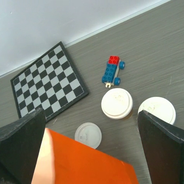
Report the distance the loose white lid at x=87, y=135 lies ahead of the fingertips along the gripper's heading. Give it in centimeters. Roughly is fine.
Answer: 17
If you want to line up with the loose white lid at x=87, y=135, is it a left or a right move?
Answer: left
